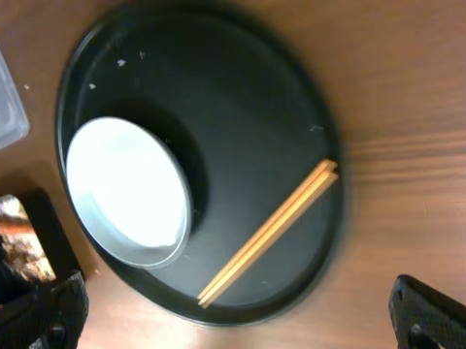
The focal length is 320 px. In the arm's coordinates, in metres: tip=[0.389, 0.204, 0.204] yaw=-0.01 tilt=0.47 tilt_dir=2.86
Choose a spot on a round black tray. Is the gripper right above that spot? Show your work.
Round black tray: pixel (182, 68)
Going straight down, the gripper lands at: (340, 150)
Gap right in the image: about -0.160 m
Gap up in the image: about 0.067 m
Image right, in the arm's axes = (cos(yaw), sin(yaw)) = (cos(-0.01), sin(-0.01)) = (1.000, -0.010)
Image up, in the arm's axes = (-sin(yaw), cos(yaw)) = (0.010, 1.000)
Move = gap right * image right + gap up * image up = -0.160 * (1.000, -0.010) + 0.067 * (0.010, 1.000) = (-0.159, 0.069) m
Target = tip + move = (0.389, 0.204) + (-0.159, 0.069) = (0.230, 0.273) m
Length of the move = sqrt((-0.159)^2 + 0.069^2) = 0.173 m
Lined up (within 0.02 m)? 0.173 >= 0.02, so no
